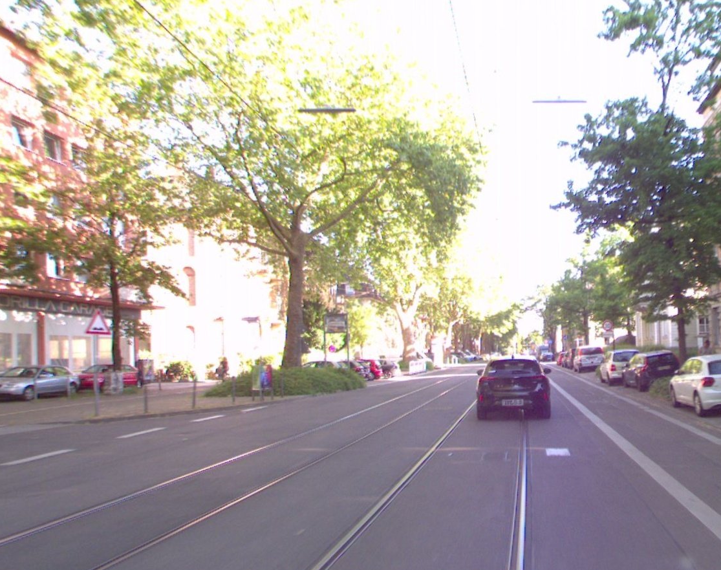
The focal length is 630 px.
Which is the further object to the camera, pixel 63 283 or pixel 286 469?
pixel 63 283

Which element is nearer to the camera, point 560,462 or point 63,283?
point 560,462

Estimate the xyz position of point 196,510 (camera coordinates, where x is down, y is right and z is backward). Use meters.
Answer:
(2.31, -1.57, -7.07)

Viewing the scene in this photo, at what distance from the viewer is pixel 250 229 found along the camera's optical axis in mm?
32836

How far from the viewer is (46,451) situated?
43.9 ft

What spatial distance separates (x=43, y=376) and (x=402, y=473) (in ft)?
85.7

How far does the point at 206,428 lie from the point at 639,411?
34.0ft

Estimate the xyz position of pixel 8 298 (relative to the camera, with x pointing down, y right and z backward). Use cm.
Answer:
(85, -1442, -3333)

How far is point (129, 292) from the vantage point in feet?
130

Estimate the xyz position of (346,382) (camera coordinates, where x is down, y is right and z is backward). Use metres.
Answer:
(4.63, -0.33, -31.40)

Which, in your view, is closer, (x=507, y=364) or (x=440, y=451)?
(x=440, y=451)

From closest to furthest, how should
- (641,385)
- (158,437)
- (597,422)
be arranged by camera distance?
(597,422), (158,437), (641,385)

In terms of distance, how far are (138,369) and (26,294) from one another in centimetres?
539

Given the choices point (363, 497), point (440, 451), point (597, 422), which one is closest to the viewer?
point (363, 497)

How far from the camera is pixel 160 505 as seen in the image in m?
7.44

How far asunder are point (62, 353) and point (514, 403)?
28.6 metres

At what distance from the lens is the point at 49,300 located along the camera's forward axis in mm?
35515

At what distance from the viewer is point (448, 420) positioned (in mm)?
14202

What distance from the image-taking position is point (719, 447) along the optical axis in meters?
8.78

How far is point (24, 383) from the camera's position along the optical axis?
2995cm

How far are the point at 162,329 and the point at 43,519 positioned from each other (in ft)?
157

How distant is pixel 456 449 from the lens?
9642 millimetres

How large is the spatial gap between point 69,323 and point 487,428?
97.0 feet
